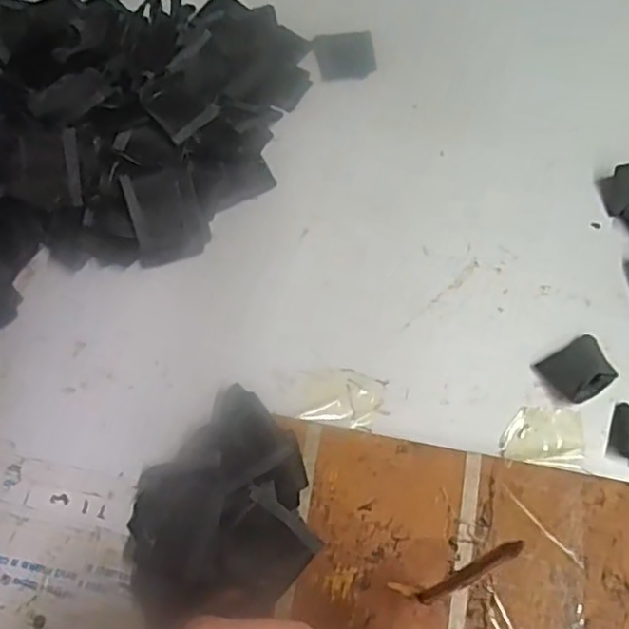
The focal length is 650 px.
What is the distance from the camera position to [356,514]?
39.5 cm

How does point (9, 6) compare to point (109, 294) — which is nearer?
point (109, 294)

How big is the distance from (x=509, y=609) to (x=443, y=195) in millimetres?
295

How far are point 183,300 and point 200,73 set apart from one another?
178mm

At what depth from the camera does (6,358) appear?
460 millimetres

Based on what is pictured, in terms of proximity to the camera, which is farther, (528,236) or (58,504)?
(528,236)

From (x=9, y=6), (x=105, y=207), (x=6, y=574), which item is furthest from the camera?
(x=9, y=6)

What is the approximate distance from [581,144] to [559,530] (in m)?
0.308

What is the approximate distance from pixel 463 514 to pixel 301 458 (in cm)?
10.4

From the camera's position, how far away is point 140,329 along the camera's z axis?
1.527ft

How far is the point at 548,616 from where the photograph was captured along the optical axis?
370 mm

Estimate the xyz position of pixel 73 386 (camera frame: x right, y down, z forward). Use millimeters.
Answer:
(-167, 50, 448)

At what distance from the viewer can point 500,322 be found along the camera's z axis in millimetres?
459

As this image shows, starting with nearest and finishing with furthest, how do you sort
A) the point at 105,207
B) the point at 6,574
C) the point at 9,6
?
the point at 6,574 < the point at 105,207 < the point at 9,6

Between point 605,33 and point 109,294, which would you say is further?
point 605,33

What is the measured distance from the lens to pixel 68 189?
449mm

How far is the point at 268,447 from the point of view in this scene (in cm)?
39.5

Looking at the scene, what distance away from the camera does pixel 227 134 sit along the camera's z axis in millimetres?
497

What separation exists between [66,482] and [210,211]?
0.212 meters

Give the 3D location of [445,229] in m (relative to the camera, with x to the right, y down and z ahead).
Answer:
(0.099, -0.065, 0.492)

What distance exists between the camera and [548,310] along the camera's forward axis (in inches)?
18.22

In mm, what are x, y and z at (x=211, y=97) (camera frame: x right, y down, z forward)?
(-80, -168, 502)

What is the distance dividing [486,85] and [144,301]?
33.9cm
